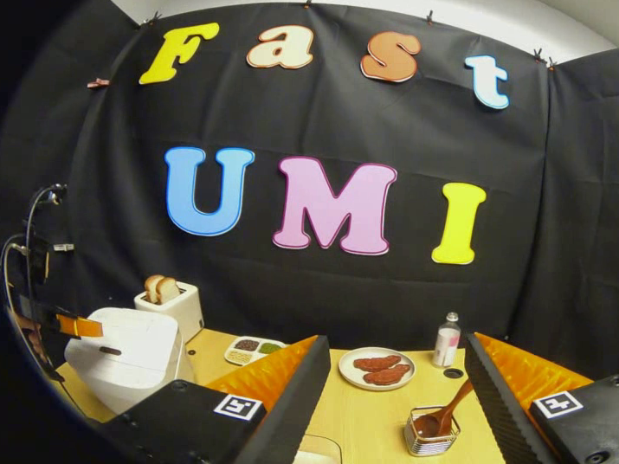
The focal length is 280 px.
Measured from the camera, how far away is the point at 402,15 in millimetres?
752

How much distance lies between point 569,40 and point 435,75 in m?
1.210

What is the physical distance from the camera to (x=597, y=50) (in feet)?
1.922

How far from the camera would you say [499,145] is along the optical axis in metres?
0.785

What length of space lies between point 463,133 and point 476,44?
0.531 metres

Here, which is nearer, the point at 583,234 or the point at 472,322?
the point at 583,234

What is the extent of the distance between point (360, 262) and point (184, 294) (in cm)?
55.3

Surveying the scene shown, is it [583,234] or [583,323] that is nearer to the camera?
[583,323]

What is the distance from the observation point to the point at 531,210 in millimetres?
798

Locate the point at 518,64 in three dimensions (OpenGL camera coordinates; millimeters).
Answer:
(845, 860, -746)

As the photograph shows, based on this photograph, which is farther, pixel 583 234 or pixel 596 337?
pixel 583 234

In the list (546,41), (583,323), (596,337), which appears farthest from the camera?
(546,41)

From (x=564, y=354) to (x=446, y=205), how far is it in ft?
2.475

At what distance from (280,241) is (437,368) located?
2.017ft

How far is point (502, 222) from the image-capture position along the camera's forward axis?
2.643 ft

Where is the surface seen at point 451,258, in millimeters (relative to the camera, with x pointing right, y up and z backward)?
(458, -105, -822)

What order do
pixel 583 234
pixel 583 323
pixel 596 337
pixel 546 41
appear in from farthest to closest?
pixel 546 41 → pixel 583 234 → pixel 583 323 → pixel 596 337

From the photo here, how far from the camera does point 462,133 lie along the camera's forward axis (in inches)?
31.03

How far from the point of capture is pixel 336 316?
861 millimetres

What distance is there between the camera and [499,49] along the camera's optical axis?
29.30 inches

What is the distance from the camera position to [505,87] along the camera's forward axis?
761 millimetres

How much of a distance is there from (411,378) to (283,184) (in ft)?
2.305

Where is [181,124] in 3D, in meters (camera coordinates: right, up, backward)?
(-0.468, 0.385, -0.806)
